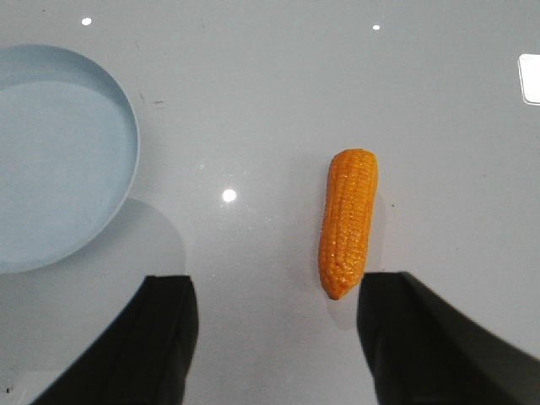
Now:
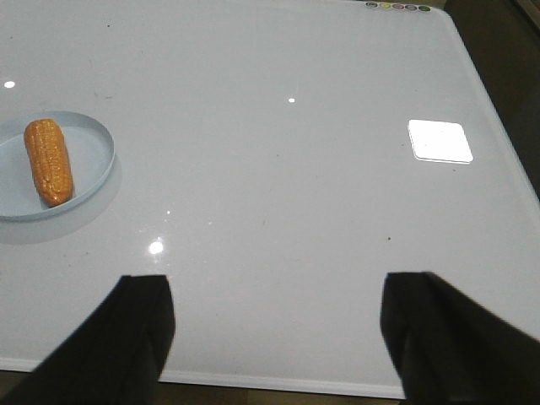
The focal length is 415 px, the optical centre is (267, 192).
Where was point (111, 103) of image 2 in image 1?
[161, 112]
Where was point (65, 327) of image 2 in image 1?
out of view
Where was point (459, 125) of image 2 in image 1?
out of view
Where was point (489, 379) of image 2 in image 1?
on the gripper
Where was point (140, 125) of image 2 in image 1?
[197, 148]
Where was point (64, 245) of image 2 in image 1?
hidden
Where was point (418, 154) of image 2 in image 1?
out of view
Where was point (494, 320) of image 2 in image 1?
on the gripper
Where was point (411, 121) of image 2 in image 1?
out of view
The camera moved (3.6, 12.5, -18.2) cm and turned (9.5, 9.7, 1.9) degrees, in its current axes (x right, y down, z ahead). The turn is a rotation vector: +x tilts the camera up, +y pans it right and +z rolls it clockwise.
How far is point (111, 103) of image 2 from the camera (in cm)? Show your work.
Same point in image 1: (161, 112)
Lens distortion: small
With the camera's turn undone = (161, 112) rotated by (-9.5, -9.7, -1.9) degrees = (83, 184)
Disparity in y = 184 - 103 = 81 px
Pixels from centre = 184 - 192 = -8 px
Depth = (focal length * move down - pixels from centre * move ahead) / disparity = (415 * 12.5 - (-8) * (-18.2)) / 81 = (5187.5 - 145.6) / 81 = 5041.9 / 81 = 62.2 cm
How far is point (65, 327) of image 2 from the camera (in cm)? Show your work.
Same point in image 1: out of view, so can't triangulate
Depth: about 40.5 cm
